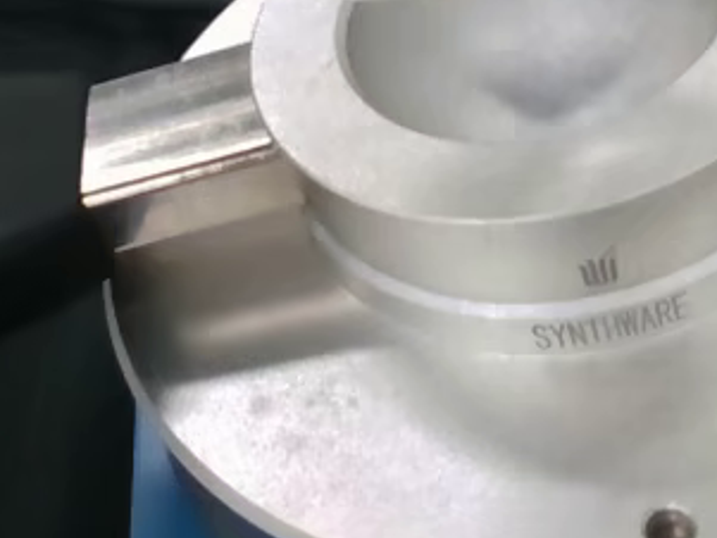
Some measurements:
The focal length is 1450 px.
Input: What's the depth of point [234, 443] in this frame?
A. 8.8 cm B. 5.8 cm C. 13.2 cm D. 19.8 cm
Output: D. 19.8 cm
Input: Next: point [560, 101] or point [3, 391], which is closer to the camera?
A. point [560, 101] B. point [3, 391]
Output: A. point [560, 101]
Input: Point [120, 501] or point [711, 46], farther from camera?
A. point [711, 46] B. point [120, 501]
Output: B. point [120, 501]
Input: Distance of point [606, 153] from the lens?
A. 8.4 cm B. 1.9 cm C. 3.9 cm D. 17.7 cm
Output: D. 17.7 cm
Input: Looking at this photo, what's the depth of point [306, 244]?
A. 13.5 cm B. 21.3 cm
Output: B. 21.3 cm
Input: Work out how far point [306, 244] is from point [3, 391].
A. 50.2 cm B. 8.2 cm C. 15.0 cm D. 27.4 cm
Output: C. 15.0 cm
